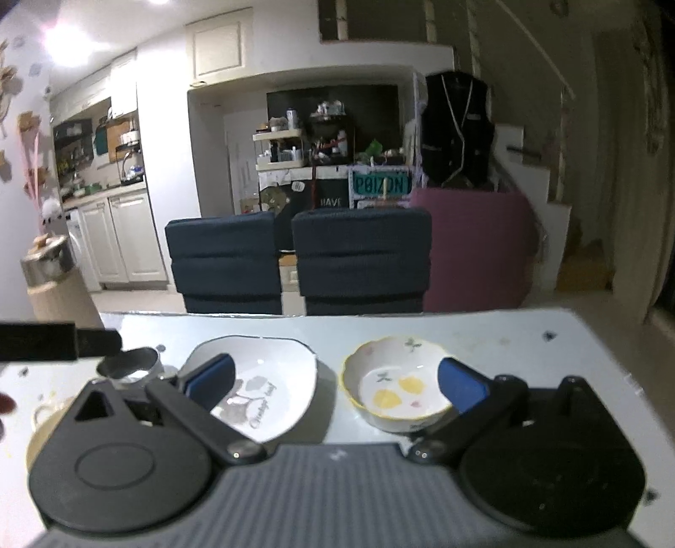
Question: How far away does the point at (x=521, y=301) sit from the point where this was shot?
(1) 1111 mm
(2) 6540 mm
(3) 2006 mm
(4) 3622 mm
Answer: (3) 2006 mm

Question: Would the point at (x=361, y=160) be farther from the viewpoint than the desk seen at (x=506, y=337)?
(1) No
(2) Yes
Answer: (2) Yes

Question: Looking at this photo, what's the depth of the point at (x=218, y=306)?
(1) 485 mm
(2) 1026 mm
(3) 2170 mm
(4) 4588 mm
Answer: (2) 1026 mm

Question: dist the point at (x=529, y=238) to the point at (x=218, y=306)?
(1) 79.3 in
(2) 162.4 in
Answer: (1) 79.3 in

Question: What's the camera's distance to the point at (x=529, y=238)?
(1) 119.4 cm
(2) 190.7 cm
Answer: (2) 190.7 cm

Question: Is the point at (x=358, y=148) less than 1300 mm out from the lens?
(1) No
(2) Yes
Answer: (1) No

